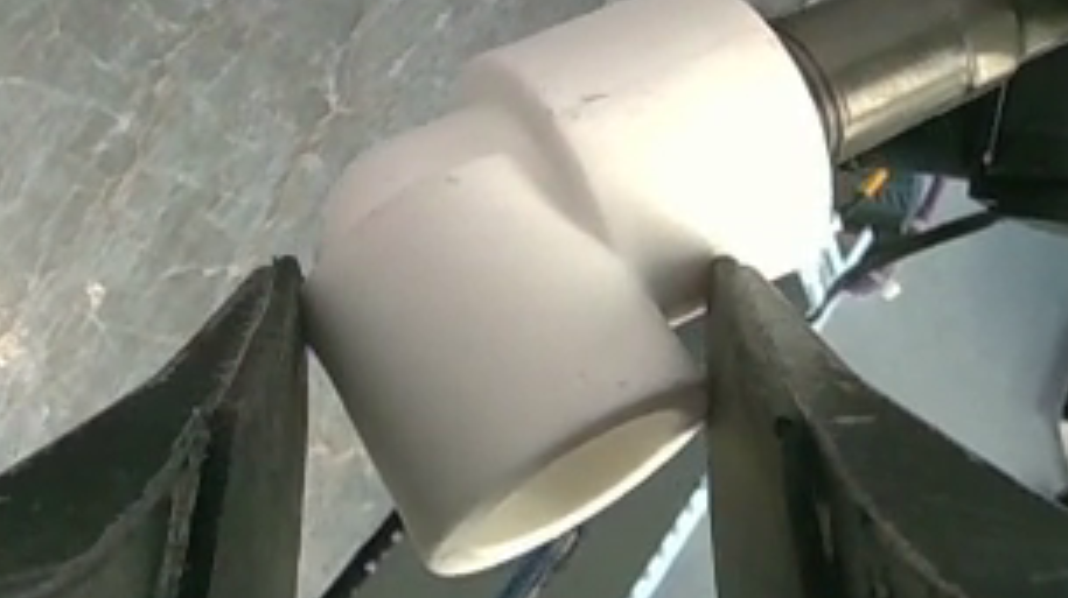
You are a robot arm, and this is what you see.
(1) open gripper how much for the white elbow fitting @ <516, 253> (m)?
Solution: ~0.06 m
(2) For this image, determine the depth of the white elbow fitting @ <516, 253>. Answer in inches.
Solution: ~6 in
